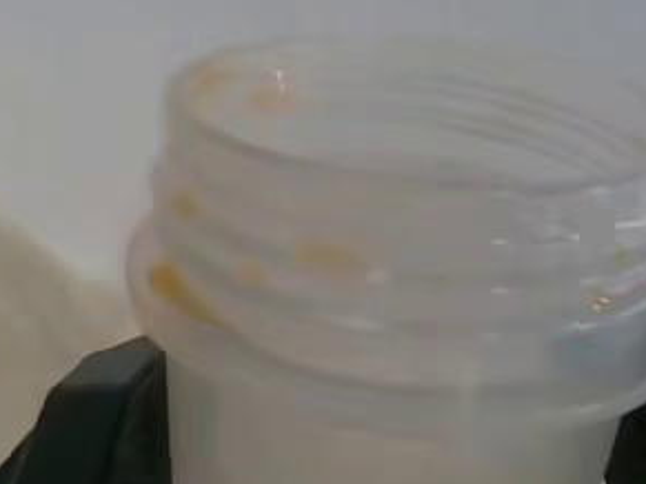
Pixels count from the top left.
- So how far away from us is the spot at (556, 482) in this picture?
(A) 81 mm (B) 37 mm
- (A) 81 mm
- need distance the spot at (560, 480) to the spot at (236, 263)
(A) 120 mm (B) 66 mm (C) 36 mm
- (C) 36 mm
- Estimate how far from the lens the spot at (236, 263) is.
(A) 41 mm (B) 21 mm (C) 82 mm
- (C) 82 mm
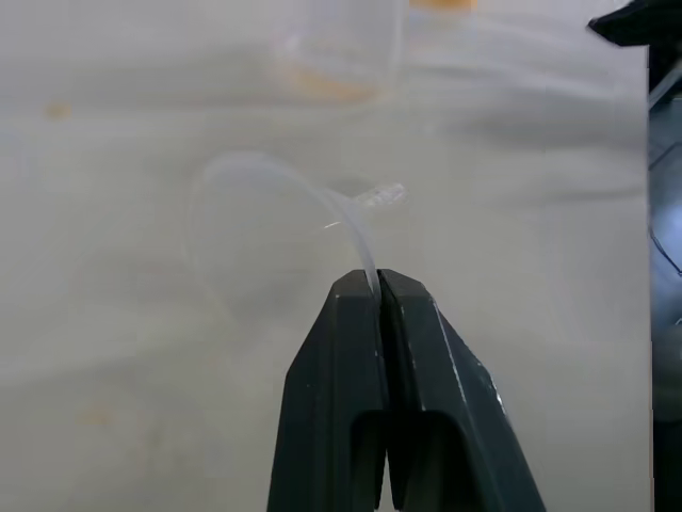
- So how far away from us is the spot at (403, 305) in this picture?
(A) 74 mm (B) 19 mm (C) 37 mm (D) 9 mm
- (A) 74 mm
- need distance the spot at (390, 281) to the spot at (457, 363)
(A) 40 mm (B) 24 mm
- (B) 24 mm
- Estimate how far from the lens the spot at (372, 290) is.
(A) 81 mm (B) 243 mm (C) 117 mm (D) 169 mm
- (A) 81 mm
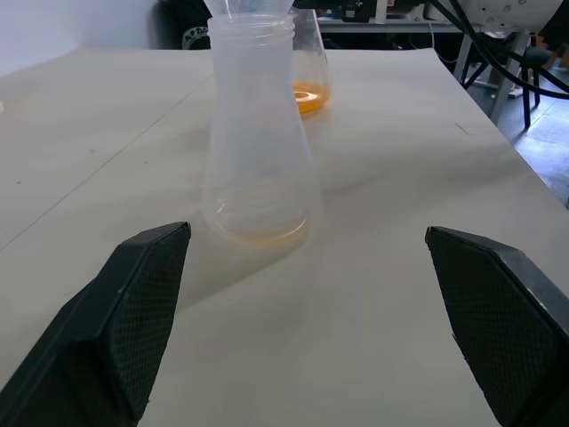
- So how far away from us is the spot at (321, 232) in this picture?
(A) 66 mm (B) 129 mm (C) 251 mm (D) 490 mm
- (C) 251 mm
- need distance the spot at (90, 286) to the spot at (142, 334)
Roughly is fine.
- 14 mm
- Estimate how far from the lens the spot at (268, 274) is.
(A) 219 mm (B) 367 mm (C) 617 mm
- (A) 219 mm
